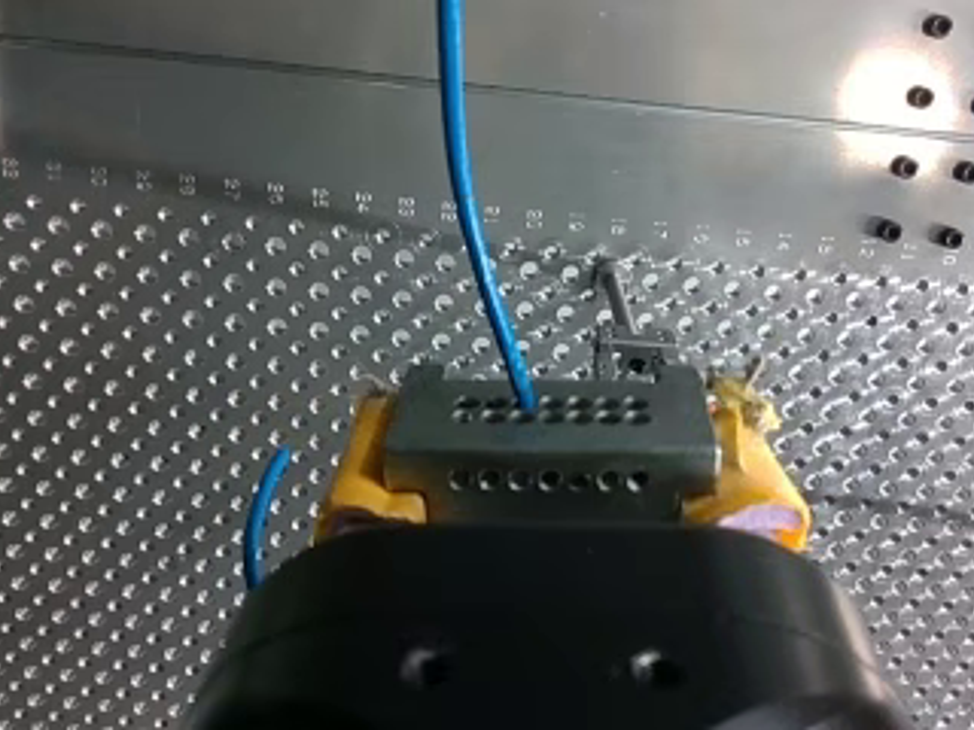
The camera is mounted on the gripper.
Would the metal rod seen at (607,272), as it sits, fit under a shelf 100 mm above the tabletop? Yes
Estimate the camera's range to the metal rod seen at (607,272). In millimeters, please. 434
